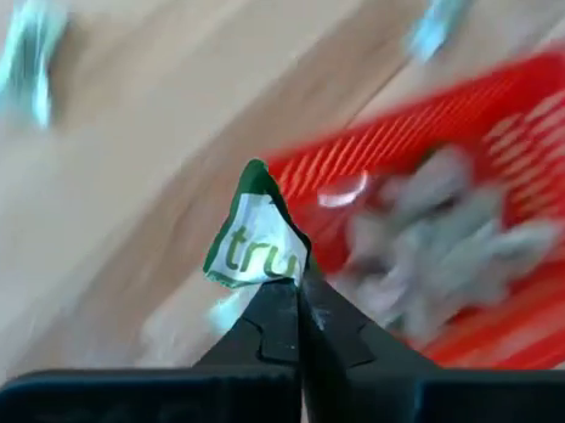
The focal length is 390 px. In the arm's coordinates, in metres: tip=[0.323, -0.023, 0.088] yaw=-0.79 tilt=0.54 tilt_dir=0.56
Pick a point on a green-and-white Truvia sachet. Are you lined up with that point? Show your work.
Green-and-white Truvia sachet: at (20, 90)
Where the gripper would land: (259, 293)
Error right in the picture ≈ -0.120 m
Error up in the picture ≈ 0.099 m
Picture right, in the arm's axes = (cos(yaw), sin(yaw)) = (cos(-0.79), sin(-0.79)) = (0.704, -0.710)
Picture up, in the arm's axes = (-sin(yaw), cos(yaw)) = (0.710, 0.704)
Move = error right × picture right + error up × picture up = -0.120 × (0.704, -0.710) + 0.099 × (0.710, 0.704) = (-0.014, 0.155) m
Goal = tip + move = (0.323, -0.023) + (-0.014, 0.155) = (0.309, 0.132) m
Distance to move = √((-0.014)² + 0.155²) = 0.156 m
Lined up (within 0.02 m)? 0.156 ≥ 0.02, so no
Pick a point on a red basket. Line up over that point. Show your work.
Red basket: at (521, 114)
Where the gripper would land: (259, 293)
Error right in the picture ≈ 0.136 m
Error up in the picture ≈ 0.090 m
Picture right, in the arm's axes = (cos(yaw), sin(yaw)) = (cos(-0.79), sin(-0.79)) = (0.704, -0.710)
Picture up, in the arm's axes = (-sin(yaw), cos(yaw)) = (0.710, 0.704)
Move = error right × picture right + error up × picture up = 0.136 × (0.704, -0.710) + 0.090 × (0.710, 0.704) = (0.160, -0.033) m
Goal = tip + move = (0.323, -0.023) + (0.160, -0.033) = (0.483, -0.056) m
Distance to move = √(0.160² + (-0.033)²) = 0.163 m
Lined up already (within 0.02 m)? 0.163 ≥ 0.02, so no
